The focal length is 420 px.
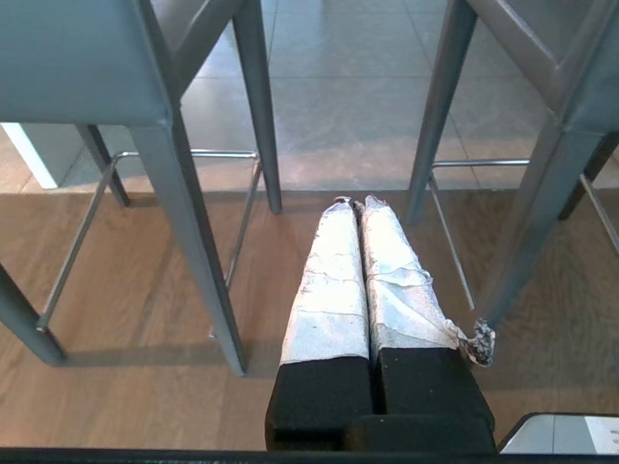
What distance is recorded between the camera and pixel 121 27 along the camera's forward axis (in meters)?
0.31

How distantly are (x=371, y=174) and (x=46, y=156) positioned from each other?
2.670 feet

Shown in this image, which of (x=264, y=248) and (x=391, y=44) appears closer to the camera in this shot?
(x=264, y=248)

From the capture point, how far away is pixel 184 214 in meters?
0.45

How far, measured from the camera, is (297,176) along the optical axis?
3.626 feet

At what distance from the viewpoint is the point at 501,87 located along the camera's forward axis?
4.530 feet

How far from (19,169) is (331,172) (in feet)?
2.76

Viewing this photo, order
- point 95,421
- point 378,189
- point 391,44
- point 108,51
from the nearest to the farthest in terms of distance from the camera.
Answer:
point 108,51
point 95,421
point 378,189
point 391,44

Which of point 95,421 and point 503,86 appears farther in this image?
point 503,86

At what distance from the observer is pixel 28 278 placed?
0.90 metres

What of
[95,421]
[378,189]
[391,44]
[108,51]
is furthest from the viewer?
[391,44]

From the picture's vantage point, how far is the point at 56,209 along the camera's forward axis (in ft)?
3.40

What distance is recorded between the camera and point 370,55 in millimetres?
1546

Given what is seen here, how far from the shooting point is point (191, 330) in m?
0.81

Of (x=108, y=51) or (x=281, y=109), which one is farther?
(x=281, y=109)

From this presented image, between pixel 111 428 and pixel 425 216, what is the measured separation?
0.78 metres

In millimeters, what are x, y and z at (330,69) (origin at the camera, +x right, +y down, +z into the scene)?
(78, -573, 1479)

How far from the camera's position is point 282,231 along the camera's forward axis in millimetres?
982

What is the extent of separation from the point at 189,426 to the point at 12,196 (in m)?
0.78

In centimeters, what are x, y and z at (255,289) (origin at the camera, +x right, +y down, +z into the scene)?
(-11.1, 12.1, 87.7)

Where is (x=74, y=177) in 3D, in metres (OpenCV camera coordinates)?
(-0.617, -0.143, 1.114)

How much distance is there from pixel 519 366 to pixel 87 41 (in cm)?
80.3

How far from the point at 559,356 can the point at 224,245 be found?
2.354 feet
